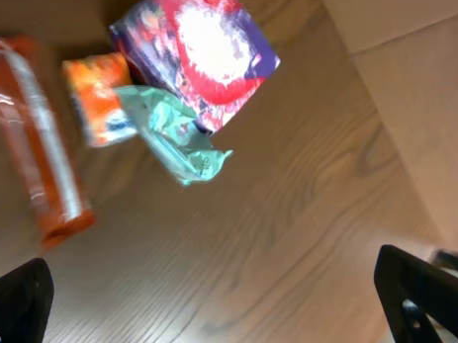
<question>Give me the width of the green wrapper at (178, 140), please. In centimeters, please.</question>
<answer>4.9 cm</answer>
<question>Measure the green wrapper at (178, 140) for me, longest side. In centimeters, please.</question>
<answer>close to 11.3 cm</answer>
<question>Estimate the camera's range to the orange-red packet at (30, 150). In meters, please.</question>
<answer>The orange-red packet at (30, 150) sits about 0.262 m away.</answer>
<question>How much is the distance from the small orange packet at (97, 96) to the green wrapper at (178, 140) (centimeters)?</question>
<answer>The distance is about 8.0 cm.</answer>
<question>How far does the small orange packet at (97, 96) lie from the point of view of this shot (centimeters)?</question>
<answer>Estimated at 27.9 cm.</answer>
